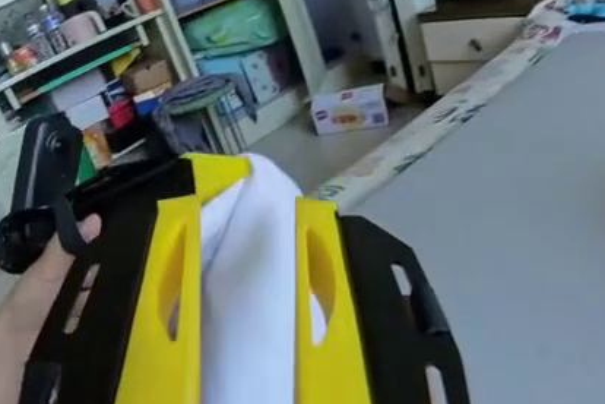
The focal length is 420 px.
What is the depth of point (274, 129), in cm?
362.3
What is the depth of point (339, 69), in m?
3.810
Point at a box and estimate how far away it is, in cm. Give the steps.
Location: (348, 110)
Edges: (311, 114), (385, 104)
Size in the image = √((385 - 311)² + (114 - 104)²) = 75 px
Real size ≈ 56.4 cm
Distance from the camera = focal length · real size / size in the image = 420 · 56.4 / 75 = 315.8 cm
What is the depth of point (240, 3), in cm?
318.4
